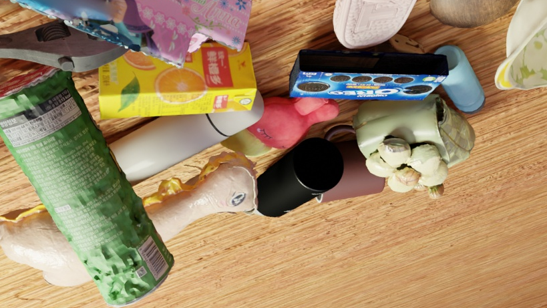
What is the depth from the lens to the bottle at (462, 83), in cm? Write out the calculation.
Edges: (441, 46), (475, 111)
Physical size parallel to the image plane ≈ 8.7 cm
Size in pixels = √((475 − 441)² + (111 − 46)²) = 73 px
Focal length ≈ 610 px
Depth = focal length × physical size ÷ size in pixels = 610 × 8.7 ÷ 73 = 72.7 cm
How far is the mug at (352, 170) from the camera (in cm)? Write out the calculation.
Edges: (345, 124), (345, 199)
Physical size parallel to the image plane ≈ 9.6 cm
Size in pixels = 199 − 124 = 75 px
Depth = focal length × physical size ÷ size in pixels = 610 × 9.6 ÷ 75 = 78.1 cm
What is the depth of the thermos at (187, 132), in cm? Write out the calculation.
Edges: (118, 164), (260, 95)
Physical size parallel to the image plane ≈ 16.6 cm
Size in pixels = √((260 − 118)² + (164 − 95)²) = 158 px
Depth = focal length × physical size ÷ size in pixels = 610 × 16.6 ÷ 158 = 64.1 cm
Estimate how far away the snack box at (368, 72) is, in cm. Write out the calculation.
Edges: (290, 74), (447, 77)
Physical size parallel to the image plane ≈ 16.1 cm
Size in pixels = √((447 − 290)² + (77 − 74)²) = 157 px
Depth = focal length × physical size ÷ size in pixels = 610 × 16.1 ÷ 157 = 62.6 cm
